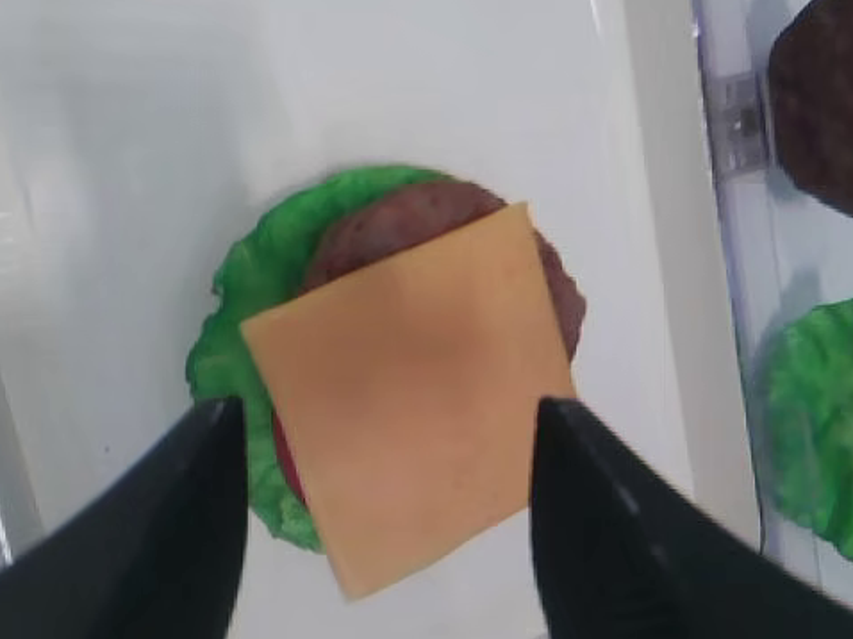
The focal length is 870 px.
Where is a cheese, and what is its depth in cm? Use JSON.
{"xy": [411, 393], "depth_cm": 22.8}
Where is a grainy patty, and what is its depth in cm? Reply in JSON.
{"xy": [429, 227], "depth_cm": 24.5}
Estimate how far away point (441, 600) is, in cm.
30.6
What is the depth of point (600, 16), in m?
0.31
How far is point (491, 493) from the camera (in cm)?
23.6
